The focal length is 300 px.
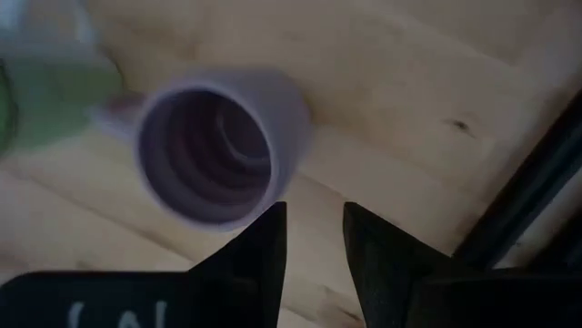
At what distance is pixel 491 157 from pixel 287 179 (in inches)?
6.47

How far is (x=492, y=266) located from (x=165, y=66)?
0.308m

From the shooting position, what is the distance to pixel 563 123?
203mm

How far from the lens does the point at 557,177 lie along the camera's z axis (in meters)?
0.205

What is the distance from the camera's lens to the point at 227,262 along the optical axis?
0.207 ft

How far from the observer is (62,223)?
30.8cm

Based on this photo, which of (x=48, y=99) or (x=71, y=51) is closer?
(x=48, y=99)

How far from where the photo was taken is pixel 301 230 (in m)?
0.266

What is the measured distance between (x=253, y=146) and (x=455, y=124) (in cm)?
15.4

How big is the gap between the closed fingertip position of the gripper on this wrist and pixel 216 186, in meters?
0.092

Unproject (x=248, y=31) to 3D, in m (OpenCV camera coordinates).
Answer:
(-0.034, -0.104, 0.225)

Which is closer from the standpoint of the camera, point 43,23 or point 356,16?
point 356,16

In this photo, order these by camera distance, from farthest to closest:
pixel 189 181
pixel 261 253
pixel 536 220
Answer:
pixel 536 220 → pixel 189 181 → pixel 261 253

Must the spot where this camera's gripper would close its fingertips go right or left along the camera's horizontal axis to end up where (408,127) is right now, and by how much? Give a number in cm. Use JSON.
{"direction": "right", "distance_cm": 7.9}

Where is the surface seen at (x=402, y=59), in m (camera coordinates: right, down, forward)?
(0.080, -0.078, 0.213)

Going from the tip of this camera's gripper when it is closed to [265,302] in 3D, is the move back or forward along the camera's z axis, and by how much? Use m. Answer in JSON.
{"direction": "back", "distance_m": 0.046}

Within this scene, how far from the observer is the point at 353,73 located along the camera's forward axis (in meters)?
0.221

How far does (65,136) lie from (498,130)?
308mm

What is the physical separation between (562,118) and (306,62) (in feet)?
0.606

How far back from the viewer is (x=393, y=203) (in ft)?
0.802

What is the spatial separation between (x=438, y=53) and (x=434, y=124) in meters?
0.051

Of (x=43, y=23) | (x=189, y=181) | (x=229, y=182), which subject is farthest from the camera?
(x=43, y=23)

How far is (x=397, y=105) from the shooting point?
22.3cm

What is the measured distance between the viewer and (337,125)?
0.768ft

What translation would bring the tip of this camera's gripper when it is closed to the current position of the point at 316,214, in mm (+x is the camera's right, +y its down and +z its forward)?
(10, 23, 149)

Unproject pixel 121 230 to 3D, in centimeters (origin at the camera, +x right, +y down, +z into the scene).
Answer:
(-17.5, 6.6, 29.9)
